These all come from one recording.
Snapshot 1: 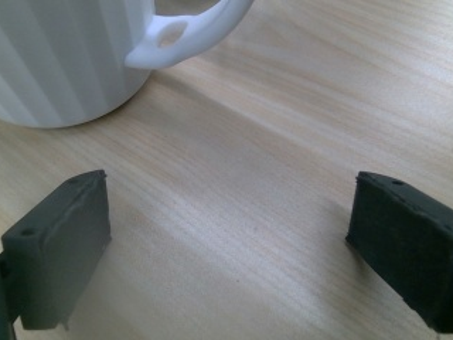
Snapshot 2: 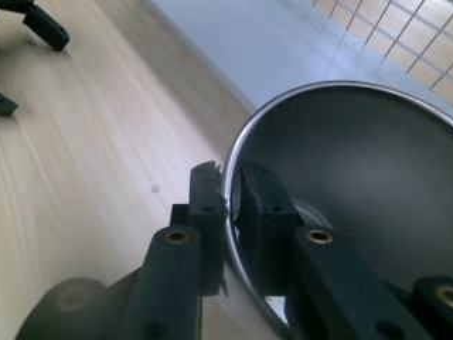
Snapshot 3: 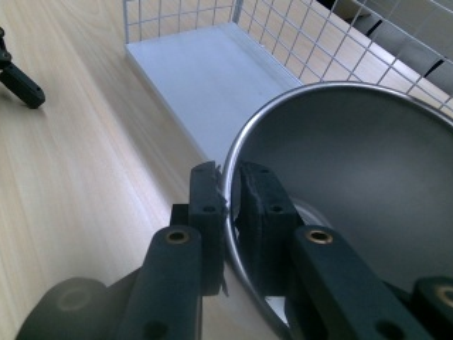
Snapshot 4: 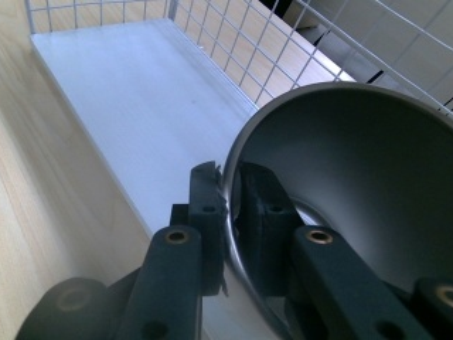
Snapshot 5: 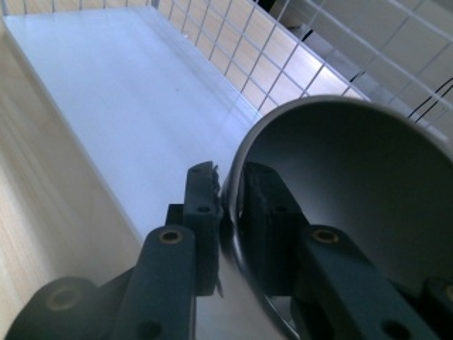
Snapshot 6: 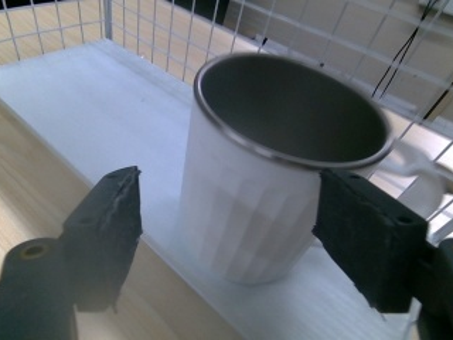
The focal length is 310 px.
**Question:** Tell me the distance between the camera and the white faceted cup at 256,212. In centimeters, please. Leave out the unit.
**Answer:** 13.6

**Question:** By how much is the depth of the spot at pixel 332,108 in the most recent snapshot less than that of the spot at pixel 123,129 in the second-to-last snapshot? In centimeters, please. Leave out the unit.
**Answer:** 4.8

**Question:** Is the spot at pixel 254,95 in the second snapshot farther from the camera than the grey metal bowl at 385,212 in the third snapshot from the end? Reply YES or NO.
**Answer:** YES

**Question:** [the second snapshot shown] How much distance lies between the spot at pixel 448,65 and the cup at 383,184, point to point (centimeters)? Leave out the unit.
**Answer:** 25.5

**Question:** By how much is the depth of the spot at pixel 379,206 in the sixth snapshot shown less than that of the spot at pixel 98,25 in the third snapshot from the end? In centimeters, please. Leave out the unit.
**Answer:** 22.4

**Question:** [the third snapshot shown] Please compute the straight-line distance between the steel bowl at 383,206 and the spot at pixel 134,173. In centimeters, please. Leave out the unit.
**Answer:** 18.5

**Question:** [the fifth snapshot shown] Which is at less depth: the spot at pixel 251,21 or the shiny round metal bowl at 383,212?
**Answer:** shiny round metal bowl at 383,212

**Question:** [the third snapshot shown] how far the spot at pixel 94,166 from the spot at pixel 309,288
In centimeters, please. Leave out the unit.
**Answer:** 23.2

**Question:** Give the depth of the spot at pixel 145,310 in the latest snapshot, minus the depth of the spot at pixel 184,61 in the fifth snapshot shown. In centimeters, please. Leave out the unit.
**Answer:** -11.9

